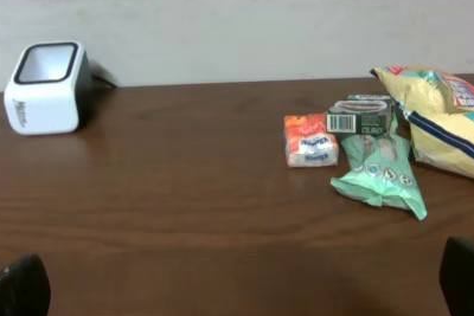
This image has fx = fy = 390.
From the tips of the fingers, how far forward along the approach axis is the yellow chip bag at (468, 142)? Give it in cm.
24.6 centimeters.
gripper pushed 40 centimeters where it points... still short of the green packet at (378, 182)? Write 1 for yes and 0 for no.
0
Do we move right or left to line up with the green packet at (378, 182)?
Right.
